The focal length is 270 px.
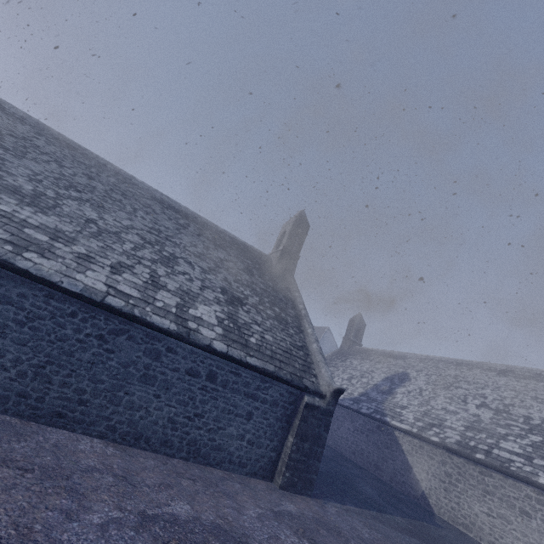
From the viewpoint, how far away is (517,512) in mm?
10383

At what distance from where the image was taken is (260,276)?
13508 millimetres

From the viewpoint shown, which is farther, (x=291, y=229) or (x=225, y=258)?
(x=291, y=229)

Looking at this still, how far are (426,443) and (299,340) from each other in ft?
31.9

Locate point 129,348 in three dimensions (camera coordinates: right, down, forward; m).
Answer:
(-3.68, 1.97, 7.04)

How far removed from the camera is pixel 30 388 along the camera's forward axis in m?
6.05

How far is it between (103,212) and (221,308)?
548 cm

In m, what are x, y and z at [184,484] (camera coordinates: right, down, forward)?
(-1.93, 4.70, 6.03)

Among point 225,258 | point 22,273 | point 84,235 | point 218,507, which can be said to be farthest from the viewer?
point 225,258

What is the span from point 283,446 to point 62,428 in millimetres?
5923

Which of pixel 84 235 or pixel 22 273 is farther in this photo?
pixel 84 235

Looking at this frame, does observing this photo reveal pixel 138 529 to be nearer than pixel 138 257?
Yes

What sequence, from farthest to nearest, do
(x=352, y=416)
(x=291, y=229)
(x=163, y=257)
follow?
(x=352, y=416), (x=291, y=229), (x=163, y=257)

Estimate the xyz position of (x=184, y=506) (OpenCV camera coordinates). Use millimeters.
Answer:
(-1672, 4493, 5219)

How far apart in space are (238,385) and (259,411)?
1089 mm

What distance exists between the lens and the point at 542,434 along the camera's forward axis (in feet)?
40.0

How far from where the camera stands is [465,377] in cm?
1842

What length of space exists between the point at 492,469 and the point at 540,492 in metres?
1.55

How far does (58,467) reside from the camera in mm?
4812

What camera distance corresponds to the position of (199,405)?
24.8 feet

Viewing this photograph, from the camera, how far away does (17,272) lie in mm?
6141

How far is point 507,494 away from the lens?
1084 centimetres

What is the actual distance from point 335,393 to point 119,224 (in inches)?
377
